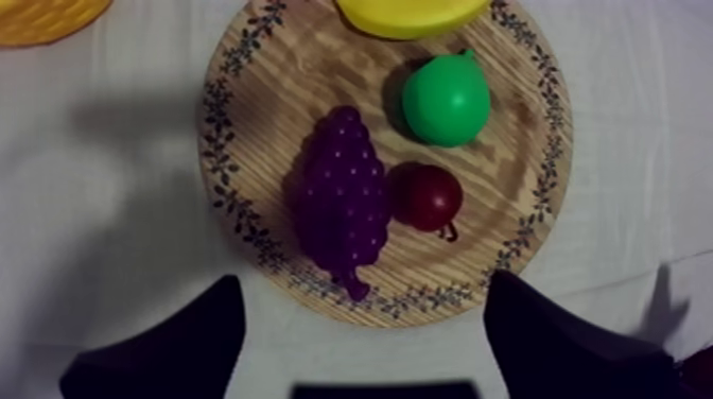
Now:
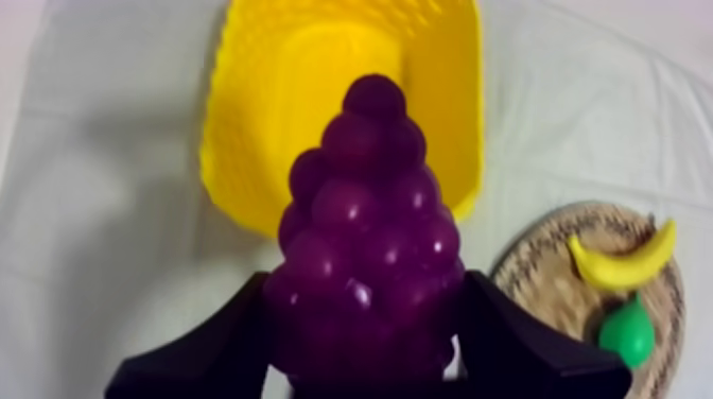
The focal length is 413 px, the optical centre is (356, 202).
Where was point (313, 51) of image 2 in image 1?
out of view
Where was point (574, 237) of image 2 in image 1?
out of view
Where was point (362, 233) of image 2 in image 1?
moved
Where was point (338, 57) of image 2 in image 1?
out of view
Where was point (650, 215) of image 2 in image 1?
out of view
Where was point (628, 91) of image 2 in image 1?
out of view
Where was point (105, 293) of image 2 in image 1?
out of view
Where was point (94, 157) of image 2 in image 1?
out of view
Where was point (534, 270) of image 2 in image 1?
[278, 25]
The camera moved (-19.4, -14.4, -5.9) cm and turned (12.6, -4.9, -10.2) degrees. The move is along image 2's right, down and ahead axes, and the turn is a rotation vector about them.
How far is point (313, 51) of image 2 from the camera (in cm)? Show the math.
Match in image 1: out of view, so can't triangulate
Depth ~ 38.3 cm
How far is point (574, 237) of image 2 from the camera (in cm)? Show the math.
Match in image 1: out of view, so can't triangulate
Depth ~ 38.3 cm
